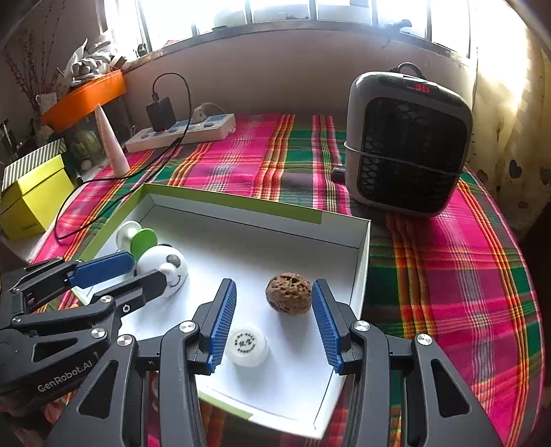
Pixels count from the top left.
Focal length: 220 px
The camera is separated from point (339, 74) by 0.375 meters.
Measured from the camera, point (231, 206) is 0.194 meters away.
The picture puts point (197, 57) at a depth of 0.383 meters.
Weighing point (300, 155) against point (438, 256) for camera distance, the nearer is point (438, 256).
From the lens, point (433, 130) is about 0.127 meters away.
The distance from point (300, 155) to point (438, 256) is 0.217 meters.
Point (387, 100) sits 0.131 meters from the camera.
